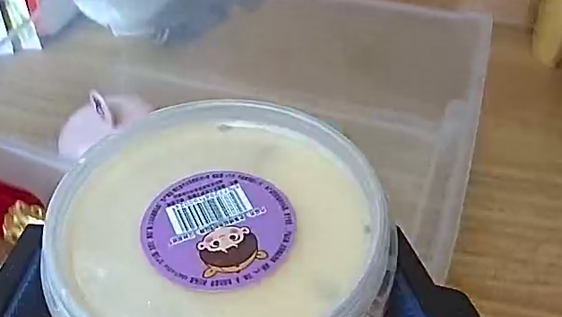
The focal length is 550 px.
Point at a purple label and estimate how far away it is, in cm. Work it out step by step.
Position in the image: (220, 229)
Edges: (140, 230), (294, 230)
Size in pixels = 294 - 140 = 154 px
True size ≈ 2.9 cm
Depth = focal length * true size / size in pixels = 550 * 2.9 / 154 = 10.4 cm
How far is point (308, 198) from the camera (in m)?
0.103
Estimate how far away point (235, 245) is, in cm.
9.7
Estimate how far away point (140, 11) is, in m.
0.375
